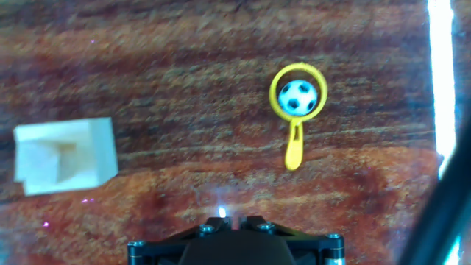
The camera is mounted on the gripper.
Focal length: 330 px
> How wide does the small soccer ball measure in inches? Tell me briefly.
I'd put it at 1.5 inches.
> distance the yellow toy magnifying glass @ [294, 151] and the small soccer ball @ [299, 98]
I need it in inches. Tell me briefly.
2.2 inches or so.
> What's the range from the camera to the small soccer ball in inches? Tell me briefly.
Maybe 13.5 inches.
